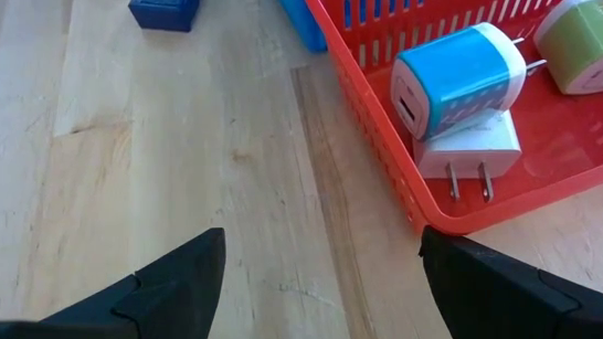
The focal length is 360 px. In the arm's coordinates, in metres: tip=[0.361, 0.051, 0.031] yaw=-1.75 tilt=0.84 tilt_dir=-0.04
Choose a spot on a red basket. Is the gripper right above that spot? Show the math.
Red basket: pixel (584, 134)
Spot straight below the gripper: (340, 280)
Offset right in the picture ≈ 0.112 m
Offset up in the picture ≈ 0.061 m
Picture right, in the arm's axes = (cos(yaw), sin(yaw)) = (cos(-1.75), sin(-1.75)) = (-0.178, -0.984)
Picture up, in the arm's axes = (-sin(yaw), cos(yaw)) = (0.984, -0.178)
Move = offset right × picture right + offset up × picture up = 0.112 × (-0.178, -0.984) + 0.061 × (0.984, -0.178) = (0.040, -0.121) m
Goal = tip + move = (0.361, 0.051) + (0.040, -0.121) = (0.401, -0.070) m
Length of the move = √(0.040² + (-0.121)²) = 0.127 m
Lined up (within 0.02 m)? 0.127 ≥ 0.02, so no
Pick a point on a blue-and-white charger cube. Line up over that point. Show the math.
Blue-and-white charger cube: pixel (457, 75)
Spot straight below the gripper: (340, 280)
Offset right in the picture ≈ 0.043 m
Offset up in the picture ≈ 0.053 m
Picture right, in the arm's axes = (cos(yaw), sin(yaw)) = (cos(-1.75), sin(-1.75)) = (-0.178, -0.984)
Picture up, in the arm's axes = (-sin(yaw), cos(yaw)) = (0.984, -0.178)
Move = offset right × picture right + offset up × picture up = 0.043 × (-0.178, -0.984) + 0.053 × (0.984, -0.178) = (0.044, -0.052) m
Goal = tip + move = (0.361, 0.051) + (0.044, -0.052) = (0.405, -0.001) m
Length of the move = √(0.044² + (-0.052)²) = 0.068 m
Lined up already (within 0.02 m)? 0.068 ≥ 0.02, so no
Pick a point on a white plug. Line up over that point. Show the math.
White plug: pixel (469, 154)
Spot straight below the gripper: (340, 280)
Offset right in the picture ≈ 0.052 m
Offset up in the picture ≈ 0.039 m
Picture right, in the arm's axes = (cos(yaw), sin(yaw)) = (cos(-1.75), sin(-1.75)) = (-0.178, -0.984)
Picture up, in the arm's axes = (-sin(yaw), cos(yaw)) = (0.984, -0.178)
Move = offset right × picture right + offset up × picture up = 0.052 × (-0.178, -0.984) + 0.039 × (0.984, -0.178) = (0.029, -0.058) m
Goal = tip + move = (0.361, 0.051) + (0.029, -0.058) = (0.390, -0.007) m
Length of the move = √(0.029² + (-0.058)²) = 0.065 m
Lined up already (within 0.02 m)? 0.065 ≥ 0.02, so no
